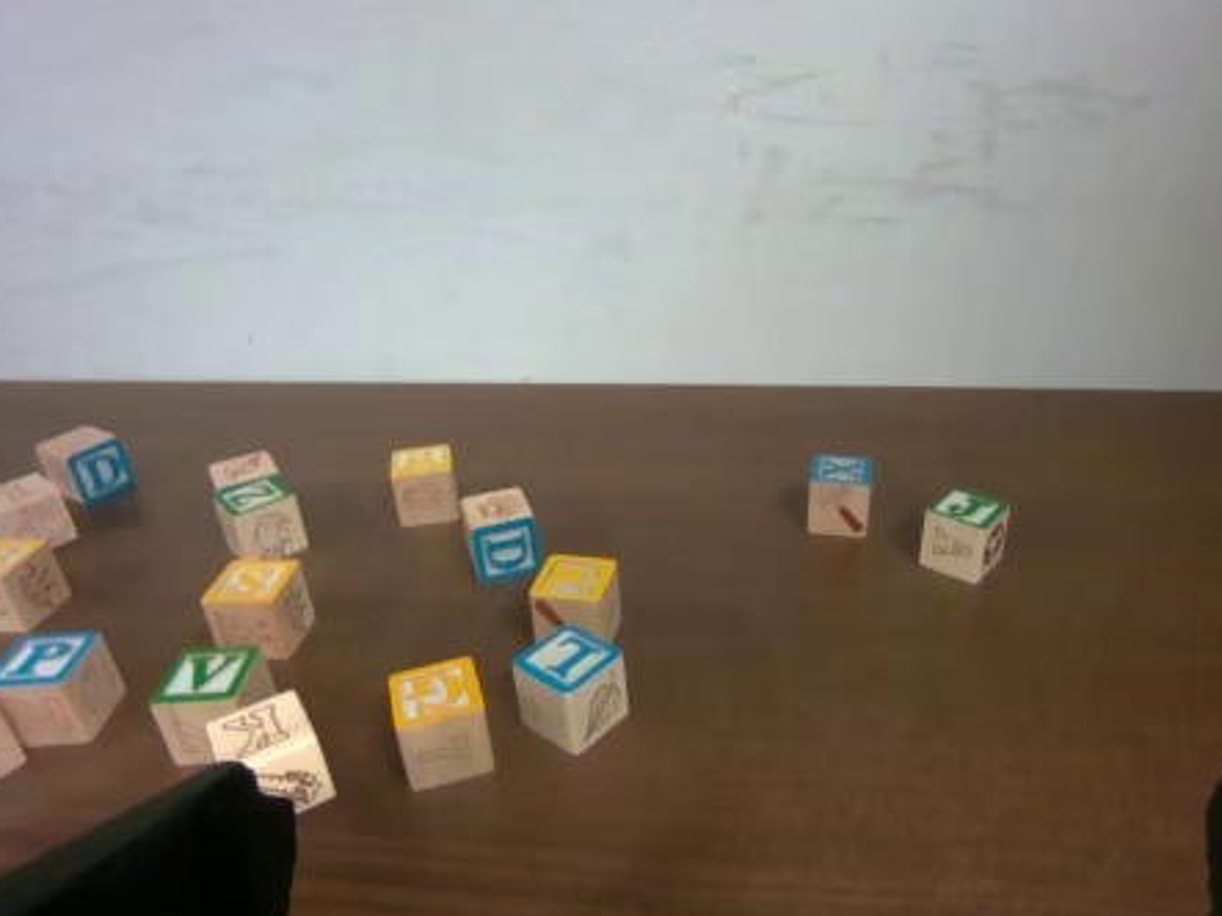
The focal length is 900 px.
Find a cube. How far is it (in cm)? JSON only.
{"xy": [439, 702], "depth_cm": 31.4}
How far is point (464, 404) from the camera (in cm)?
61.8
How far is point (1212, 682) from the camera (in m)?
0.36
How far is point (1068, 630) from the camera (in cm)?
39.5
